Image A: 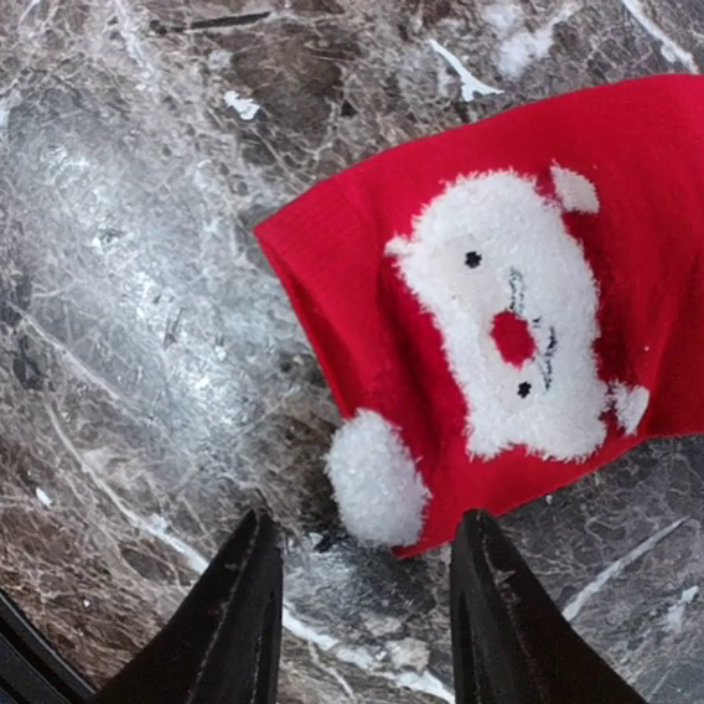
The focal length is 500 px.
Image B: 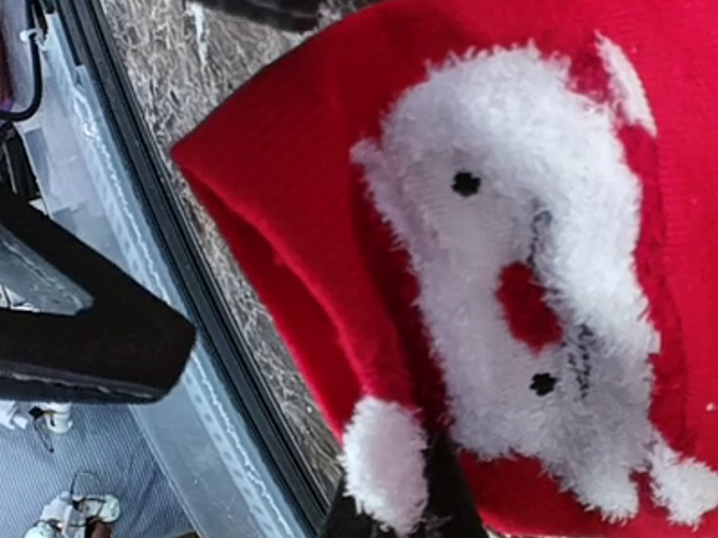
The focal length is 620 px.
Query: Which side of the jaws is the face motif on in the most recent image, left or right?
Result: Right
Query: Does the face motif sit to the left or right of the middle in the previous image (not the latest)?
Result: Right
